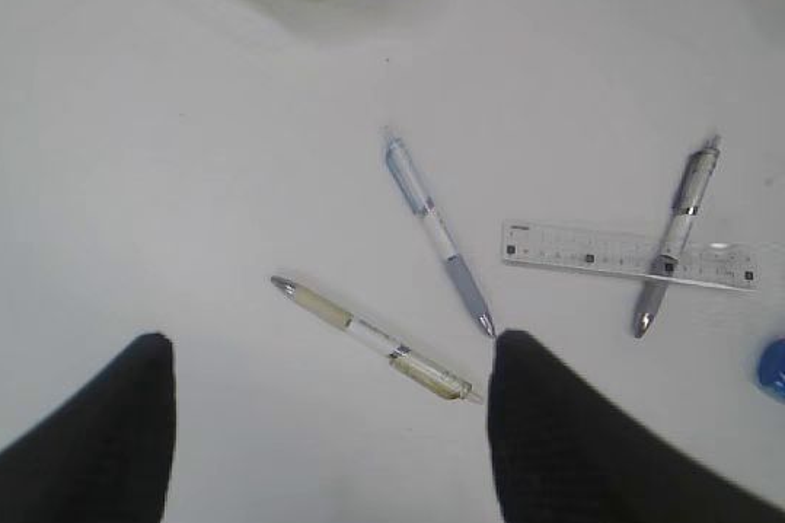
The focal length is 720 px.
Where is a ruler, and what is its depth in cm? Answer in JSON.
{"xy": [718, 265], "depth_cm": 47.9}
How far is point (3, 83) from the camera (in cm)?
45.9
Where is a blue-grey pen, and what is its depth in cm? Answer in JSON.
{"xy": [398, 159], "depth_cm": 46.5}
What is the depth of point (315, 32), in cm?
48.1
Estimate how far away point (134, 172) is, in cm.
45.6
